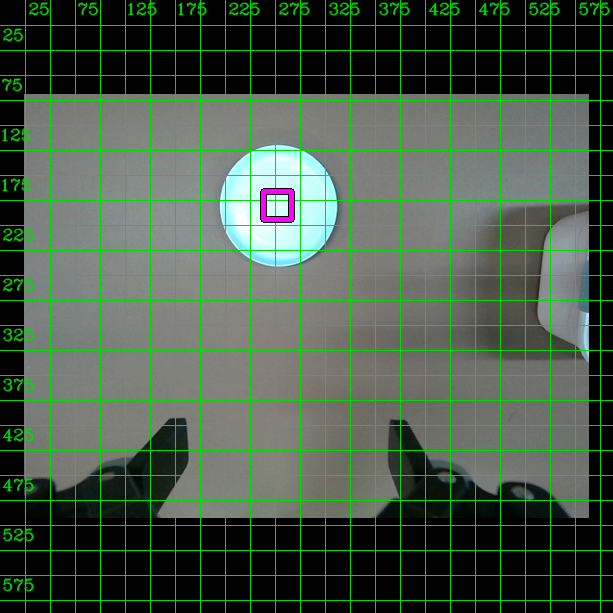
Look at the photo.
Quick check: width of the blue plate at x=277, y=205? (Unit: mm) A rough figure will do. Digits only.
188
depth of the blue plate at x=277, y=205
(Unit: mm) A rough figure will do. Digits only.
552
